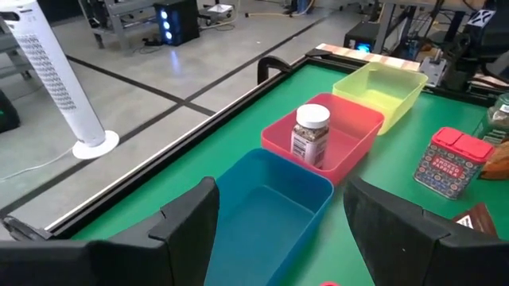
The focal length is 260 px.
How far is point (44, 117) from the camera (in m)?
2.39
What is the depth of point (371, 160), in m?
0.48
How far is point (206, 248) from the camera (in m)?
0.09
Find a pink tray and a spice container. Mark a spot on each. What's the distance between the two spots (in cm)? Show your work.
Pink tray: pixel (355, 120), depth: about 50.8 cm
Spice container: pixel (458, 153), depth: about 36.7 cm
Offset across the image: about 11.3 cm
Depth offset = 50.8 - 36.7 = 14.1 cm
Distance = sqrt(offset across the image^2 + depth offset^2) = sqrt(11.3^2 + 14.1^2) = 18.1 cm
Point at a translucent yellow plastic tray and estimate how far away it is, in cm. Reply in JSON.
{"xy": [382, 86], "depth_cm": 68.6}
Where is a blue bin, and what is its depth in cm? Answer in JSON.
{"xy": [274, 195], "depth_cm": 41.1}
